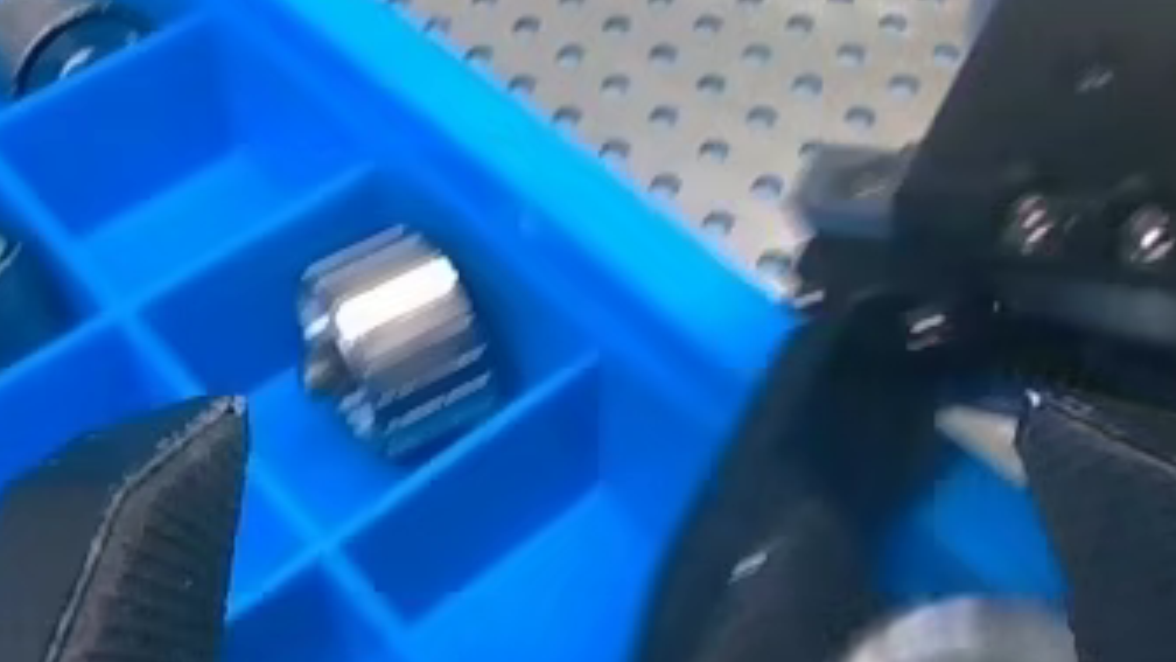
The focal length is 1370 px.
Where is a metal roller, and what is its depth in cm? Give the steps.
Location: (397, 355)
Edges: (305, 388), (472, 309)
Apparent size = sqrt((472 - 305)^2 + (388 - 309)^2) = 185 px
True size: about 3.0 cm
Depth = focal length * true size / apparent size = 1370 * 3.0 / 185 = 22.2 cm
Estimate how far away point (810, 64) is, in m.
0.308
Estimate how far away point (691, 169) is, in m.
0.289
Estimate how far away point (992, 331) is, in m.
0.133
